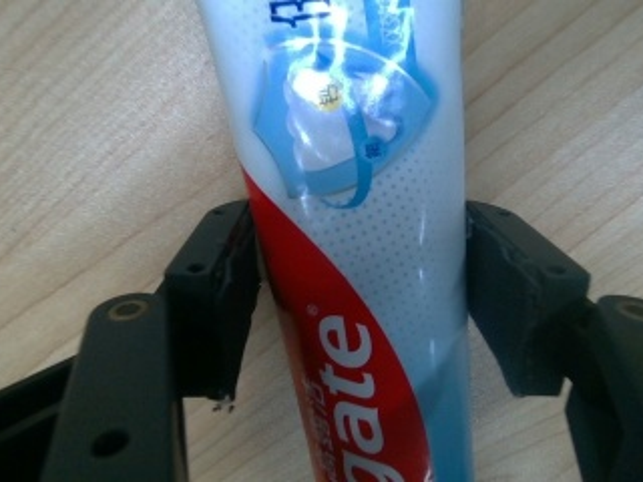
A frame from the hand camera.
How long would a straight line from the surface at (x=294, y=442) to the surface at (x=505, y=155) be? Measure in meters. 0.099
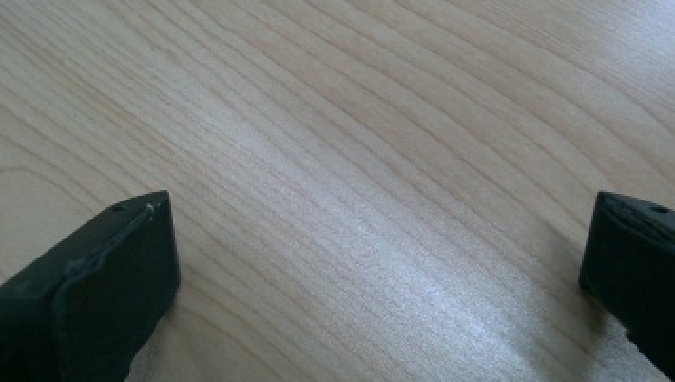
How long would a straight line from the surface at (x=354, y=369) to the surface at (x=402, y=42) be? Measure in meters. 0.095
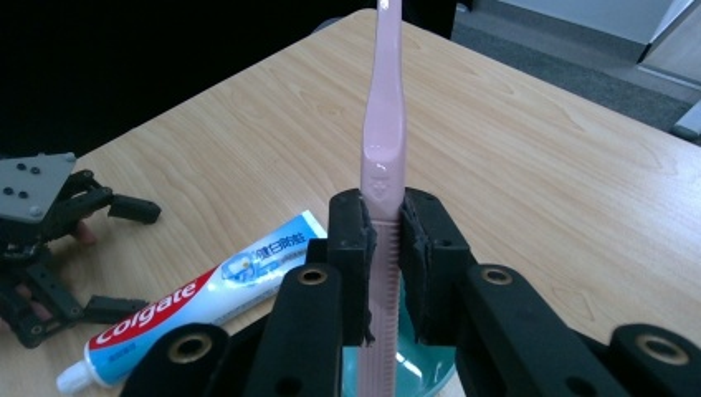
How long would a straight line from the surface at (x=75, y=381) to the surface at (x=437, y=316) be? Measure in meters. 0.280
